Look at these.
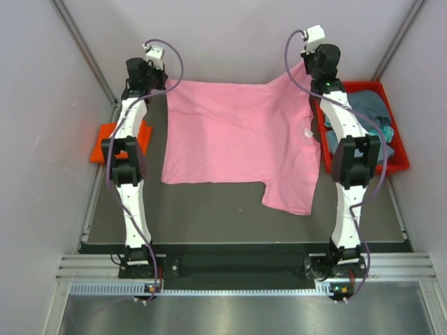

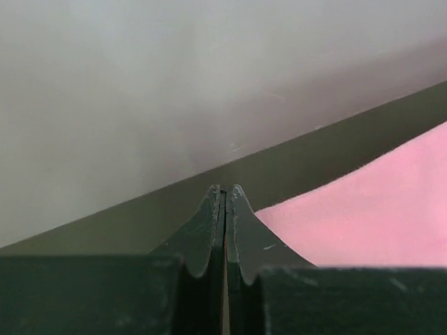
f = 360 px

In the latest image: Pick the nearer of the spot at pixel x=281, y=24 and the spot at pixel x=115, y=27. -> The spot at pixel x=115, y=27, by the look of it.
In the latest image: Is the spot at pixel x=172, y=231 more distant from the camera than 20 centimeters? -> yes
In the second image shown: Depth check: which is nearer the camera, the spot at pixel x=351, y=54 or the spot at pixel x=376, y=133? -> The spot at pixel x=351, y=54, it seems.
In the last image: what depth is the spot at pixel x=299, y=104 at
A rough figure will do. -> Somewhere near 31 centimeters.
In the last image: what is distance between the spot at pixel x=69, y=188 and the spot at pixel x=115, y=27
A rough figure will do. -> Around 17 centimeters, point to point.
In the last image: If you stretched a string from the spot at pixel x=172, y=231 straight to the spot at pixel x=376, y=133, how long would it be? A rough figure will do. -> approx 22 centimeters
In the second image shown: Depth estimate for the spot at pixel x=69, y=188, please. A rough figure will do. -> Around 30 centimeters.
